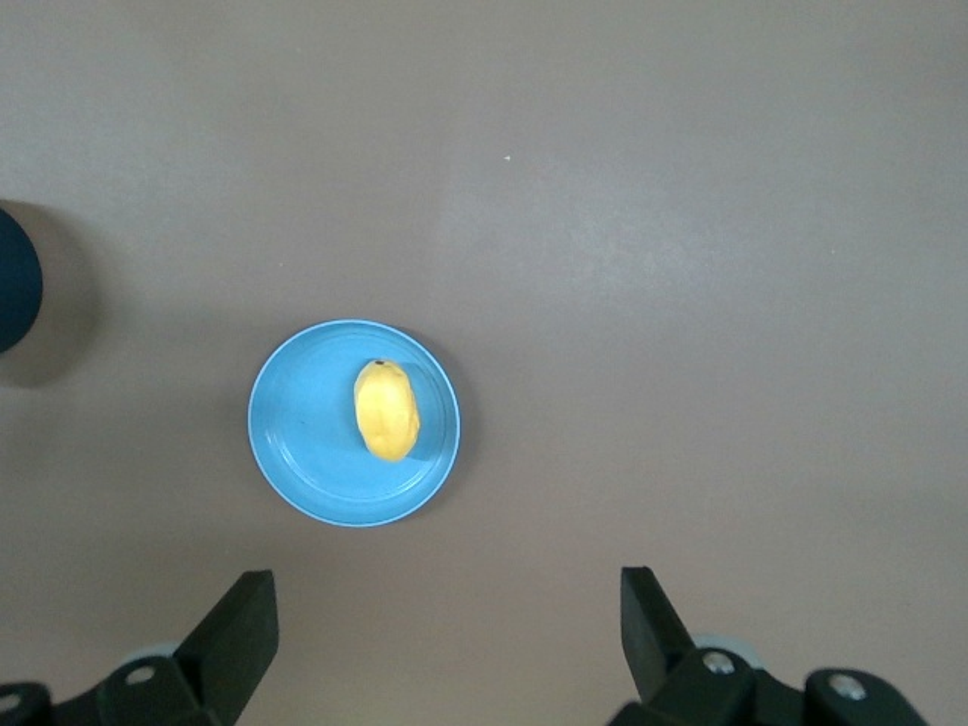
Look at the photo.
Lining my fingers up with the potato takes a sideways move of 3 inches to the left.
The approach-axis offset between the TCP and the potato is 13 inches.
